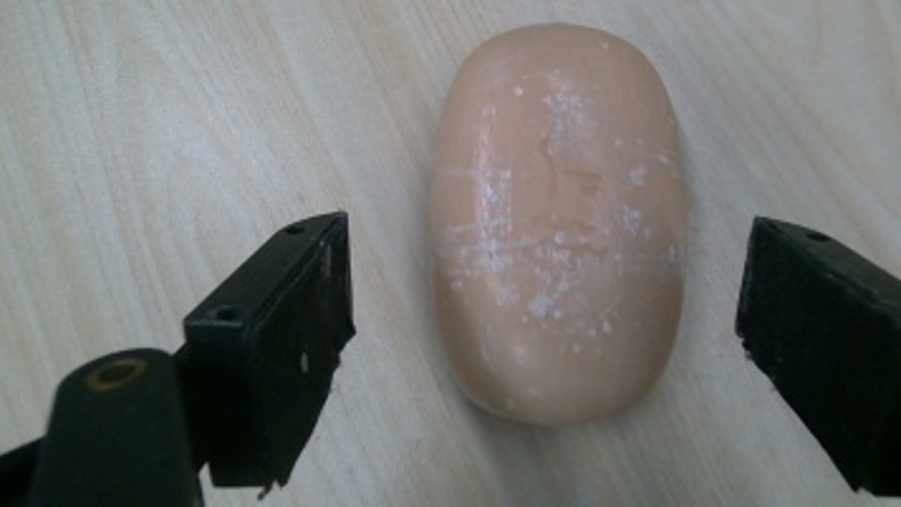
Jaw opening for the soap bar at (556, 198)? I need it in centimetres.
5.6
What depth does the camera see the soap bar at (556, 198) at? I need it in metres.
0.117
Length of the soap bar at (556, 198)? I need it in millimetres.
89
